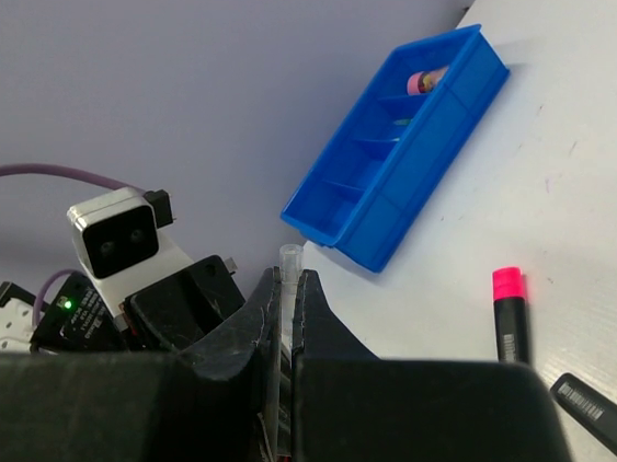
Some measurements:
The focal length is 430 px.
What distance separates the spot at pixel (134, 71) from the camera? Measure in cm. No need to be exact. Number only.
63
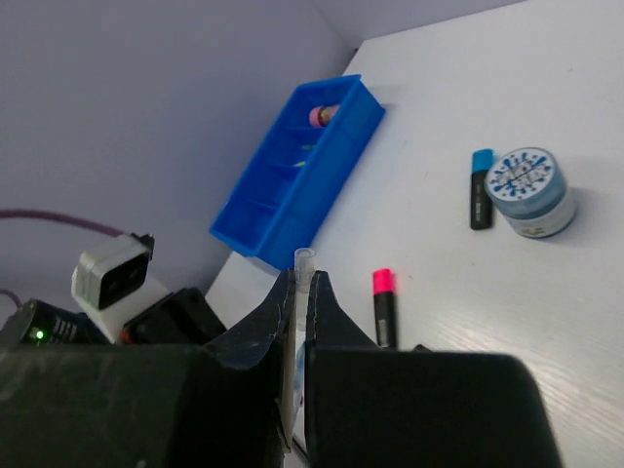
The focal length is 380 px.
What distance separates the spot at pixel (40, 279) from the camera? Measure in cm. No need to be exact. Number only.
64
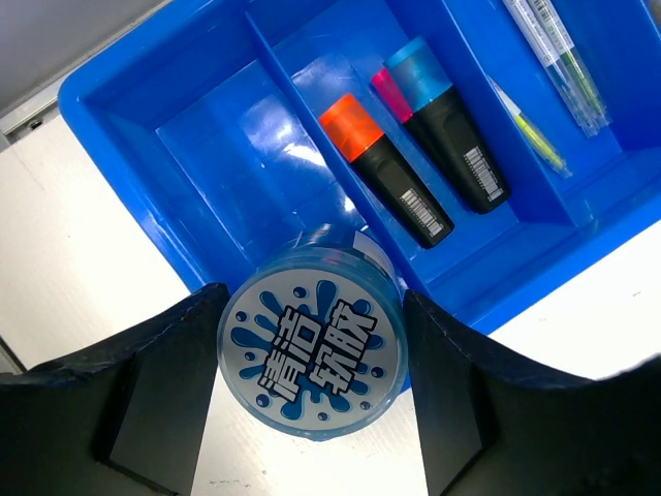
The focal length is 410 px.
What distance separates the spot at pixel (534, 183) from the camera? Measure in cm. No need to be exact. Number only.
22
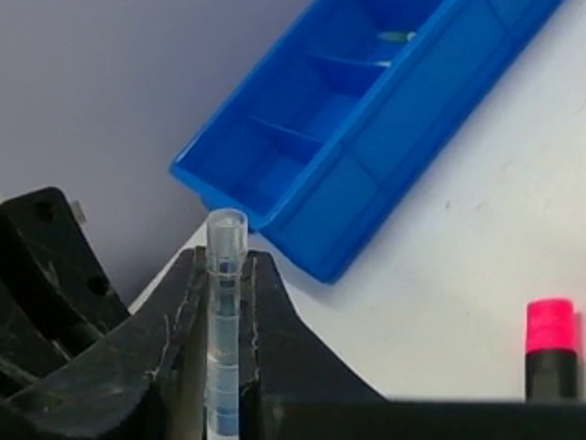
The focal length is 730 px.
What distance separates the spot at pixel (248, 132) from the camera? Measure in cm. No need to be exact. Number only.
69
